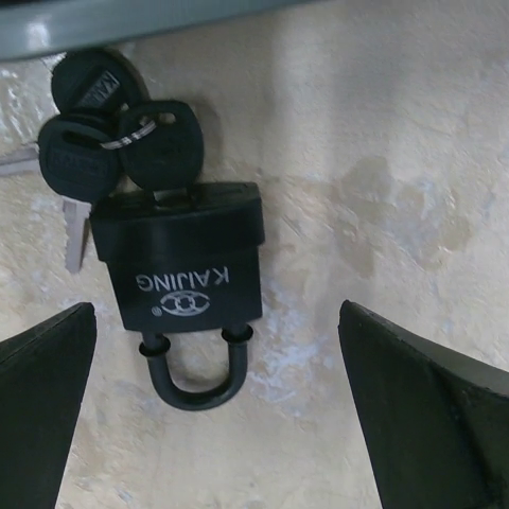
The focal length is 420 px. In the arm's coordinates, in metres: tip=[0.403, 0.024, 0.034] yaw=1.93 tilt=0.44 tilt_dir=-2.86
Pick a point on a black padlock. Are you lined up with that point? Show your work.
Black padlock: pixel (180, 253)
Where the gripper would land: (216, 311)
Offset right in the picture ≈ -0.012 m
Offset up in the picture ≈ 0.025 m
Picture right, in the arm's axes = (cos(yaw), sin(yaw)) = (cos(1.93), sin(1.93)) = (-0.352, 0.936)
Picture up, in the arm's axes = (-sin(yaw), cos(yaw)) = (-0.936, -0.352)
Move = offset right * picture right + offset up * picture up = -0.012 * (-0.352, 0.936) + 0.025 * (-0.936, -0.352) = (-0.019, -0.020) m
New position = tip + move = (0.403, 0.024) + (-0.019, -0.020) = (0.384, 0.004) m
Length of the move = sqrt((-0.019)^2 + (-0.020)^2) = 0.028 m
Lined up (within 0.02 m)? 0.028 >= 0.02, so no
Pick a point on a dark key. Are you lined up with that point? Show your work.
Dark key: pixel (163, 161)
Where the gripper would land: (216, 311)
Offset right in the picture ≈ -0.017 m
Offset up in the picture ≈ 0.052 m
Picture right, in the arm's axes = (cos(yaw), sin(yaw)) = (cos(1.93), sin(1.93)) = (-0.352, 0.936)
Picture up, in the arm's axes = (-sin(yaw), cos(yaw)) = (-0.936, -0.352)
Move = offset right * picture right + offset up * picture up = -0.017 * (-0.352, 0.936) + 0.052 * (-0.936, -0.352) = (-0.043, -0.034) m
New position = tip + move = (0.403, 0.024) + (-0.043, -0.034) = (0.360, -0.010) m
Length of the move = sqrt((-0.043)^2 + (-0.034)^2) = 0.055 m
Lined up (within 0.02 m)? 0.055 >= 0.02, so no
